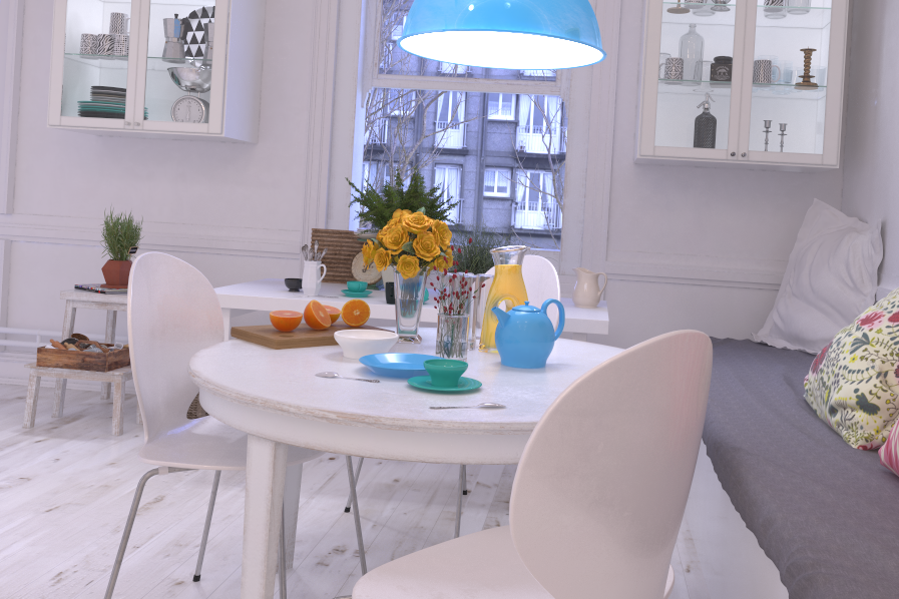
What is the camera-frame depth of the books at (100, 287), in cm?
387.6
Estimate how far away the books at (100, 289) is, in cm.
387.6
